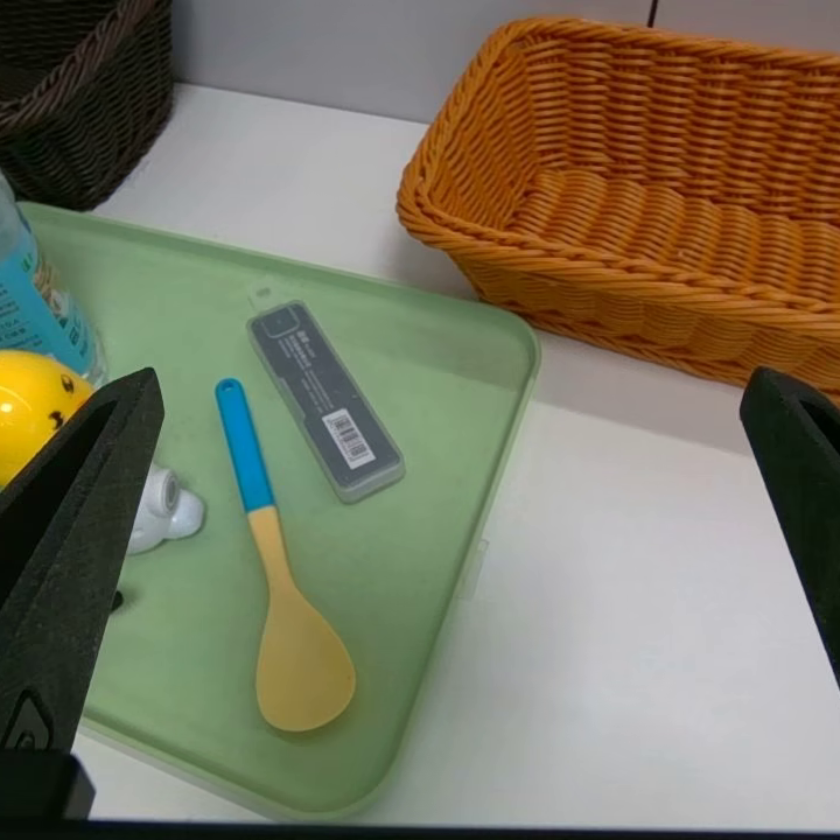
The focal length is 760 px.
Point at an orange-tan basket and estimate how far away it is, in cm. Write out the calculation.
Position in the image: (733, 205)
Edges: (741, 383), (788, 50)
Size in the image = √((788 - 741)² + (383 - 50)²) = 336 px
Physical size ≈ 17.9 cm
Depth = focal length × physical size / size in the image = 760 × 17.9 / 336 = 40.5 cm
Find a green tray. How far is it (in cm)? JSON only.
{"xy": [438, 351], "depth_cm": 41.2}
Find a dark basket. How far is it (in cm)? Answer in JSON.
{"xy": [58, 91], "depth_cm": 41.3}
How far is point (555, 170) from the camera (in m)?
0.476
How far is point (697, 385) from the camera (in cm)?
39.1
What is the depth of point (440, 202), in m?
0.378
